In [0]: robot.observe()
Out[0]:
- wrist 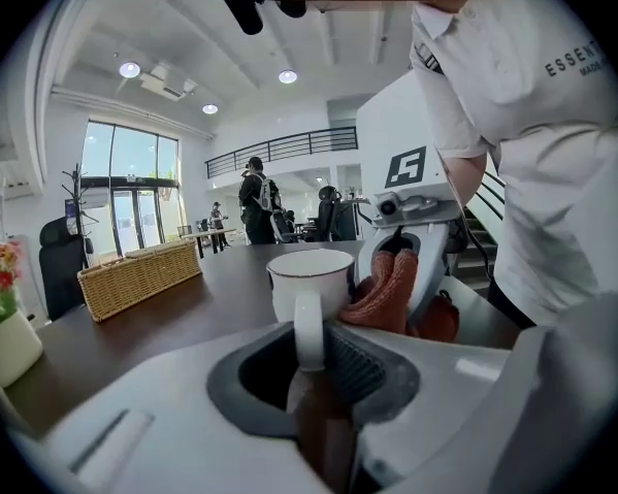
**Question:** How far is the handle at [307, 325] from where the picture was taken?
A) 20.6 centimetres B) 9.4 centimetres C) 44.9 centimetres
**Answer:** B

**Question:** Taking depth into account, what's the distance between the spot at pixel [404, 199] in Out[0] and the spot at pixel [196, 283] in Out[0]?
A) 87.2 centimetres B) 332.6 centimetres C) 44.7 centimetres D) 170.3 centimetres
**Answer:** C

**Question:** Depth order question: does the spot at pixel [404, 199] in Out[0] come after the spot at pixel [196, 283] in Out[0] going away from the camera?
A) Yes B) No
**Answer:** B

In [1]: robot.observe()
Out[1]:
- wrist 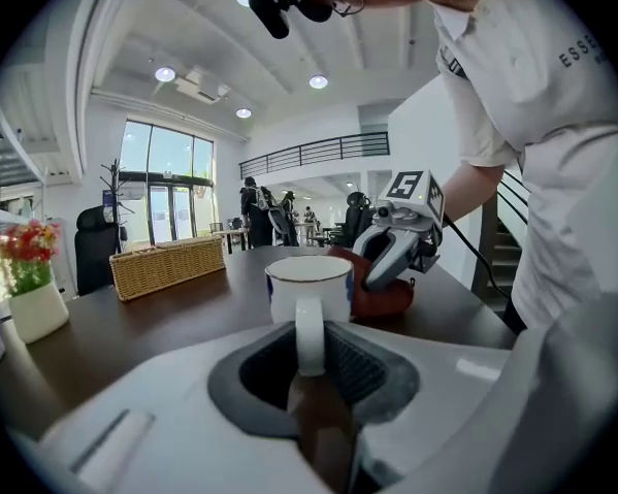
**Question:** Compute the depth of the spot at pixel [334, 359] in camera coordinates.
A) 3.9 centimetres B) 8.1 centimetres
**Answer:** B

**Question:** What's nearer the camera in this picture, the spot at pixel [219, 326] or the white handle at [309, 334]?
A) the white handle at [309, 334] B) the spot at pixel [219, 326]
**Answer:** A

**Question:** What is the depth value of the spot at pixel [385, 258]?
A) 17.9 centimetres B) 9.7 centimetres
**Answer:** A

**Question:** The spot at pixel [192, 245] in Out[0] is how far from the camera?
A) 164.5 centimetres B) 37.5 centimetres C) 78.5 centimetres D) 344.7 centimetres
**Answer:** B

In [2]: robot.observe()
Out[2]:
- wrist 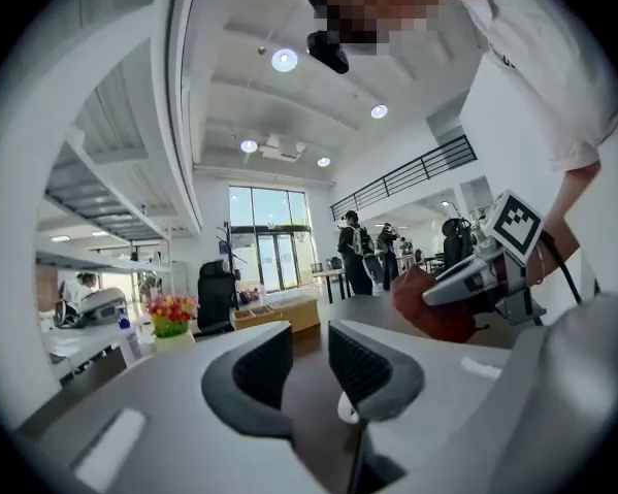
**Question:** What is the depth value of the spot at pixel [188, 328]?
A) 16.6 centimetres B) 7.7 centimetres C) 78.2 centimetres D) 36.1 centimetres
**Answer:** D

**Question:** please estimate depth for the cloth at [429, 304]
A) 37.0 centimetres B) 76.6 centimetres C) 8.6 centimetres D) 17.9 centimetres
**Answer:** D

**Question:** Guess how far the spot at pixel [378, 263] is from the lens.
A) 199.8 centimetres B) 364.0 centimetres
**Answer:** A

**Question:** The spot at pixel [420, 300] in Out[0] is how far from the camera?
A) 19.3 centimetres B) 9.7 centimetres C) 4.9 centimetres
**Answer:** B

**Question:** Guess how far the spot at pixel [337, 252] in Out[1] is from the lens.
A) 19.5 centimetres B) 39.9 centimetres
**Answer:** A

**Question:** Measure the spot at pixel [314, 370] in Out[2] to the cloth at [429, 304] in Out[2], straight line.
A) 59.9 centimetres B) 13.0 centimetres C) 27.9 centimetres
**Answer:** C

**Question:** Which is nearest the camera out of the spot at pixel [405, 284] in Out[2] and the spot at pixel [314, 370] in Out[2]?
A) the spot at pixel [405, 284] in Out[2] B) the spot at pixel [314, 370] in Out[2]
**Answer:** A

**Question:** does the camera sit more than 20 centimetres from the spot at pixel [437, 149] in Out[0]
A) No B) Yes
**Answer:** A

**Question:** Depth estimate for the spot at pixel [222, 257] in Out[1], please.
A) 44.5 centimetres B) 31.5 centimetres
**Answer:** A

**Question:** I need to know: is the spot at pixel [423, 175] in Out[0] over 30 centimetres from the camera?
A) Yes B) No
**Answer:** B

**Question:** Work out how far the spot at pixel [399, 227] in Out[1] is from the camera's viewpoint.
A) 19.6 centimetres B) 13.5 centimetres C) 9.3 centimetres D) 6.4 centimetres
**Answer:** A

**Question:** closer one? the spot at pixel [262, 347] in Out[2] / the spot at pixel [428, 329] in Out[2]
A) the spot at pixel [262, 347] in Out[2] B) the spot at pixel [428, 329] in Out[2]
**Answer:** A

